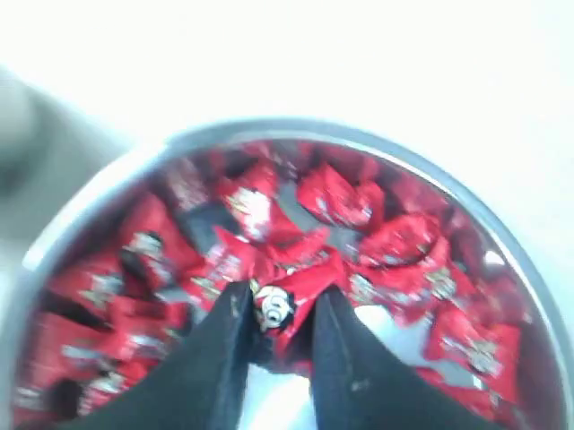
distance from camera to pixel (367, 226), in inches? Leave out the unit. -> 8.0
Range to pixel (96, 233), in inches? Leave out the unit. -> 7.0
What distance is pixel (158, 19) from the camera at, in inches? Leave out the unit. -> 8.3
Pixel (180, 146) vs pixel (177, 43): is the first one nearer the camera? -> yes
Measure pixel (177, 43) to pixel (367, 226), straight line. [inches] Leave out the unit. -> 4.9
